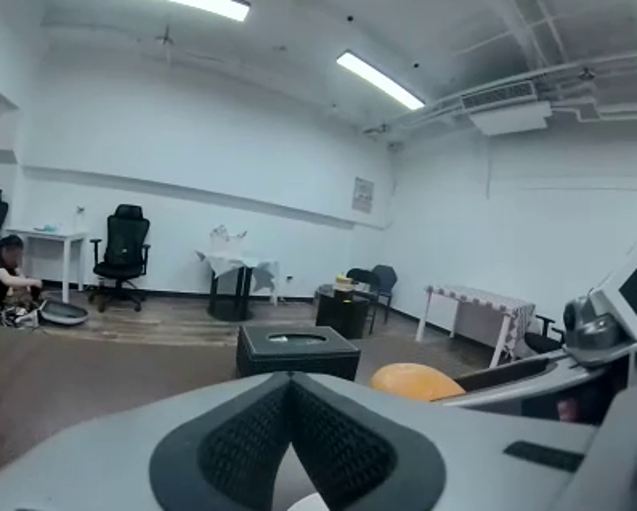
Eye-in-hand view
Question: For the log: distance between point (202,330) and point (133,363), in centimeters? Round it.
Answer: roughly 219 centimeters

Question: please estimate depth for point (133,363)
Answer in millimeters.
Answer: roughly 427 millimeters

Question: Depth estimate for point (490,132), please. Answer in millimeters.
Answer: roughly 3013 millimeters

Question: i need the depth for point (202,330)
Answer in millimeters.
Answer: roughly 2372 millimeters

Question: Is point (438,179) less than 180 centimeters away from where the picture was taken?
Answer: nope

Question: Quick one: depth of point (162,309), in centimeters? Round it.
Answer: roughly 261 centimeters

